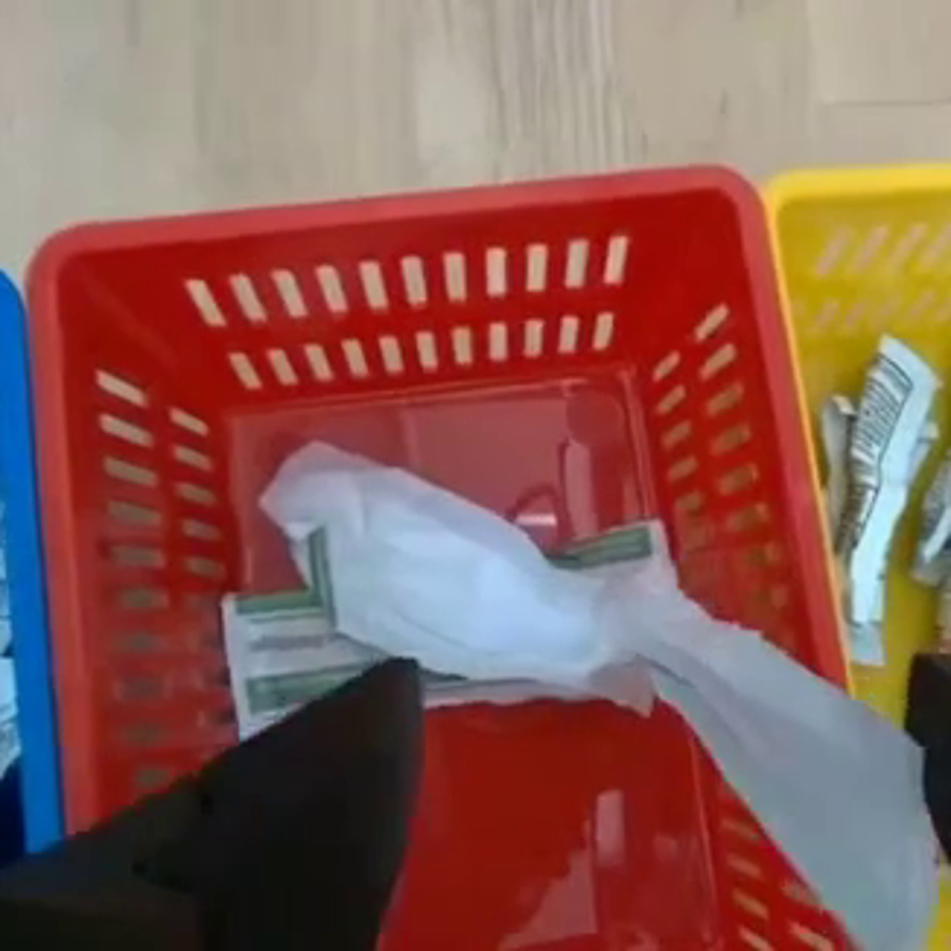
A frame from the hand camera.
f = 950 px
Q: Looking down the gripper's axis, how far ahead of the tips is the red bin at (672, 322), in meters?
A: 0.086 m
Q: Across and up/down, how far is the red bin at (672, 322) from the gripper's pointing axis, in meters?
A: 0.009 m right; 0.030 m up
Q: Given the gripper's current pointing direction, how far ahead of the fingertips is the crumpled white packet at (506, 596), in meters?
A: 0.063 m
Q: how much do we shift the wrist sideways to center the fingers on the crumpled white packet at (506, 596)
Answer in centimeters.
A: 2.2 cm left
